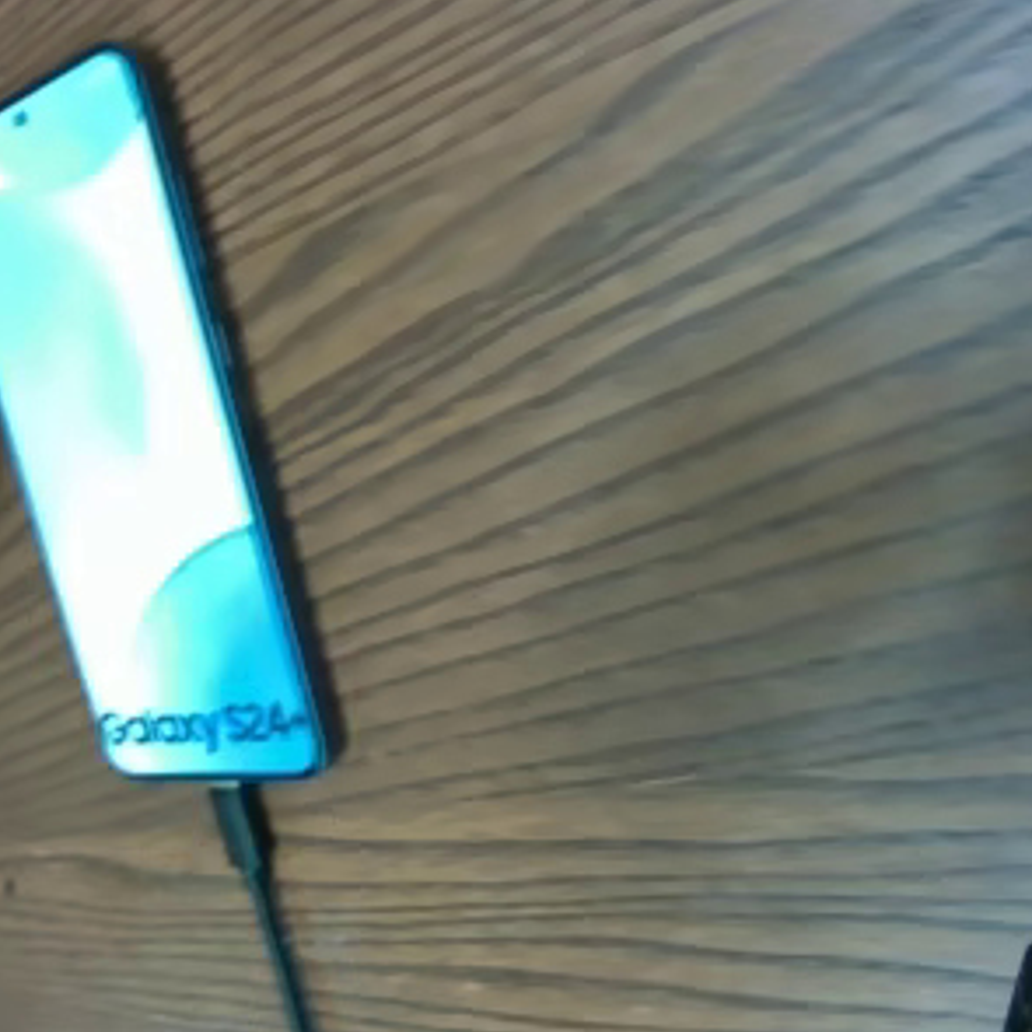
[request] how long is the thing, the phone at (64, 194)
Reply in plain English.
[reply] I make the phone at (64, 194) about 15.6cm.
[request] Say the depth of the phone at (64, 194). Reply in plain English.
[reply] Somewhere near 24.2cm.
